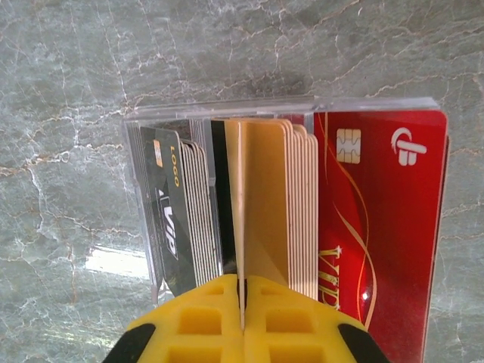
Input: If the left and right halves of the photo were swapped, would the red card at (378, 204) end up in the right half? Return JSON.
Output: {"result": "no"}
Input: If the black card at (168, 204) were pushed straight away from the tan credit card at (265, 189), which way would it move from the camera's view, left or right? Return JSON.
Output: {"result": "left"}
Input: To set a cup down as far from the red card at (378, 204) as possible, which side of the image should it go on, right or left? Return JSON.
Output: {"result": "left"}
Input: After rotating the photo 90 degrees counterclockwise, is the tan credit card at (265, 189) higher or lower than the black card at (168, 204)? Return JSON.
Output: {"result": "higher"}
